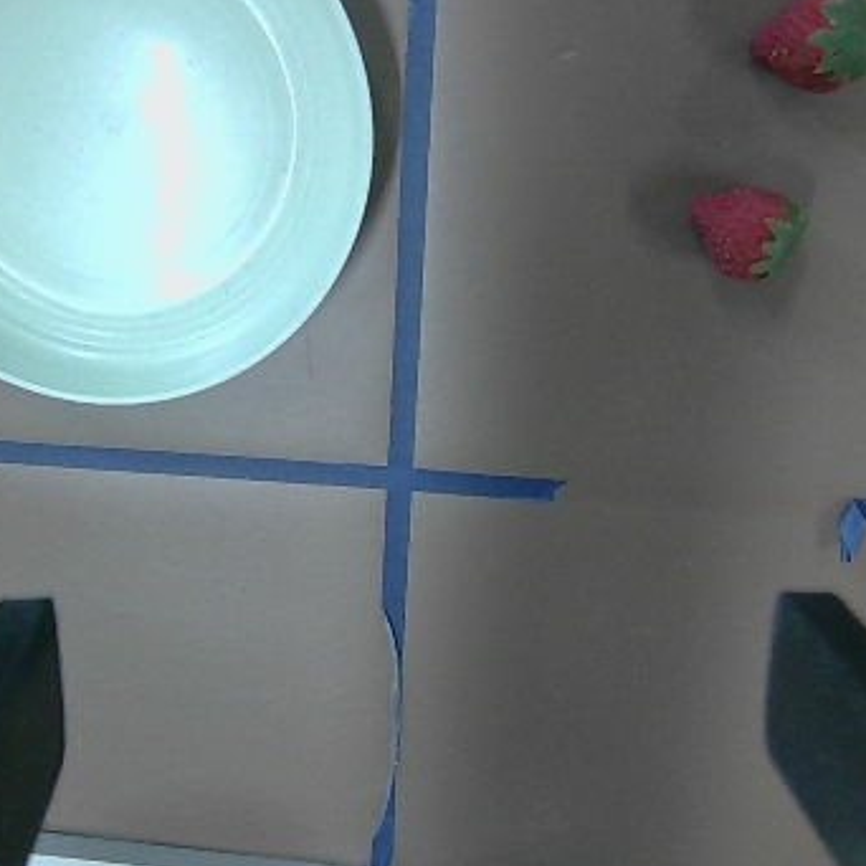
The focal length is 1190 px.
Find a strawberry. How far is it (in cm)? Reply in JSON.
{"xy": [821, 41], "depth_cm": 36.1}
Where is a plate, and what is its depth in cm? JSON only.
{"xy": [94, 117], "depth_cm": 42.2}
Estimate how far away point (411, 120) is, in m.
0.415
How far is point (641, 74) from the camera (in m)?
0.401
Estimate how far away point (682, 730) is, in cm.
47.8
